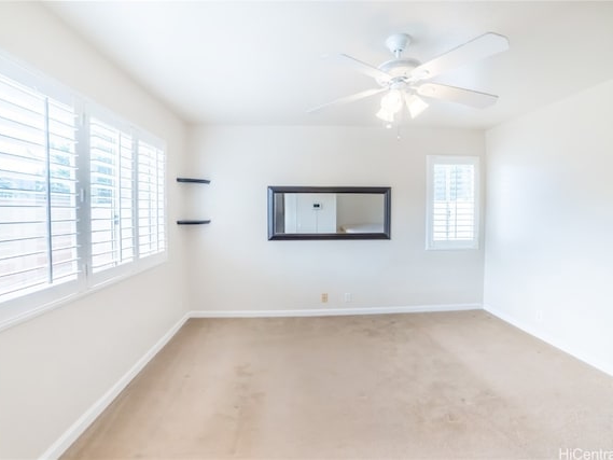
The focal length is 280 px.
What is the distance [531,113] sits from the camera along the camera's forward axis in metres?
3.14

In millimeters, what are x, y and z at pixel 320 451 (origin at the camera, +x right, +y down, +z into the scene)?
(80, 1289, 1621)

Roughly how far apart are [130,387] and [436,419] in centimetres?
228

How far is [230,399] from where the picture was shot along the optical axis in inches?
81.4

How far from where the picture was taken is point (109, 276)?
1979mm

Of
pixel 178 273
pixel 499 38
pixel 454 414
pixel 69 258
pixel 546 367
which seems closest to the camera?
pixel 499 38

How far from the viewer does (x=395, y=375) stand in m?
2.40

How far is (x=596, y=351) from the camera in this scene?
2.54 m

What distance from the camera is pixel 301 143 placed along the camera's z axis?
11.9 ft

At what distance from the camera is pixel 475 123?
3529mm

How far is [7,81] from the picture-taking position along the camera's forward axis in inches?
49.3

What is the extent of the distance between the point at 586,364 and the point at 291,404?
2698mm

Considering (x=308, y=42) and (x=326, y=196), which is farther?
(x=326, y=196)

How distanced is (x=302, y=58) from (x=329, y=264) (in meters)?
2.46

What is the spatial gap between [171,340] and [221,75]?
2675 mm

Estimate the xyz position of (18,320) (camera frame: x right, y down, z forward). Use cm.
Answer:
(-137, 43, 131)

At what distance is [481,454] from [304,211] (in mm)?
2753

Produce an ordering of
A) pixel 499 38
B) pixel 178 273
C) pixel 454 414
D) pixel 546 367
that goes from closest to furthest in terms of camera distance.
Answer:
1. pixel 499 38
2. pixel 454 414
3. pixel 546 367
4. pixel 178 273

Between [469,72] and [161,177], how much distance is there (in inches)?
114

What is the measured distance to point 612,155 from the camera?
2399mm

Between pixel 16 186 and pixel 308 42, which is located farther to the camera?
pixel 308 42

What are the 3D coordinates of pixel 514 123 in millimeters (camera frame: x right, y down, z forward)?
(2486, -1276, 3378)

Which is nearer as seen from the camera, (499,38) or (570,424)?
(499,38)
